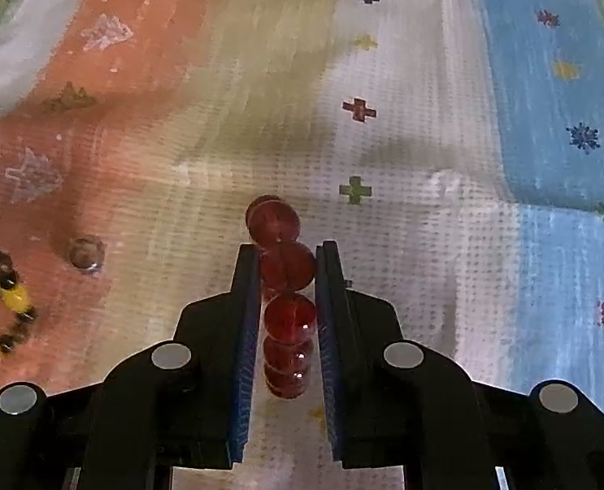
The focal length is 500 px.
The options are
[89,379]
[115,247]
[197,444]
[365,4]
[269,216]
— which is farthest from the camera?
[365,4]

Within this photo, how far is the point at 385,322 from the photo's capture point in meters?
0.098

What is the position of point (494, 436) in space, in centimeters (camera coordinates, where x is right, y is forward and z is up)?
(3.0, 7.1, -3.2)

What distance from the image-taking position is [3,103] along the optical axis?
0.969 feet

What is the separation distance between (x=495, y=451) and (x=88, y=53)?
1.142 feet

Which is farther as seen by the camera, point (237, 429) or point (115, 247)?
point (115, 247)

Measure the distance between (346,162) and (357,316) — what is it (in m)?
0.174

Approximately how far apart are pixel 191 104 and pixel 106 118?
0.054m

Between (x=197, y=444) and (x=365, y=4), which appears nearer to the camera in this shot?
(x=197, y=444)

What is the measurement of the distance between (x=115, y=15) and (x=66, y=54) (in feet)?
0.162

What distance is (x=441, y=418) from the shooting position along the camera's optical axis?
7.0 centimetres

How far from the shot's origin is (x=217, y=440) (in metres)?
0.072

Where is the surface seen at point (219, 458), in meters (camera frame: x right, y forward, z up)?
(-0.013, 0.073, -0.034)

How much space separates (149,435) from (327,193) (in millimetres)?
199

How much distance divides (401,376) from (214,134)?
0.734 feet

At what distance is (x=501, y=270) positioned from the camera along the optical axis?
231 mm

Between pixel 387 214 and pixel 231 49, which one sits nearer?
pixel 387 214

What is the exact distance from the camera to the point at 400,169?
255 millimetres

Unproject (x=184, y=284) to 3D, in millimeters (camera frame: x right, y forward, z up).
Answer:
(-57, 243, -20)

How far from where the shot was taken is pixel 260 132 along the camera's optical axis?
0.901 ft

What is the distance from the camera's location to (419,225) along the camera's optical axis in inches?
9.63

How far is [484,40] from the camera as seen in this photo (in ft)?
1.001

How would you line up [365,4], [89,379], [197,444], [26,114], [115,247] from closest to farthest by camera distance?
1. [197,444]
2. [89,379]
3. [115,247]
4. [26,114]
5. [365,4]
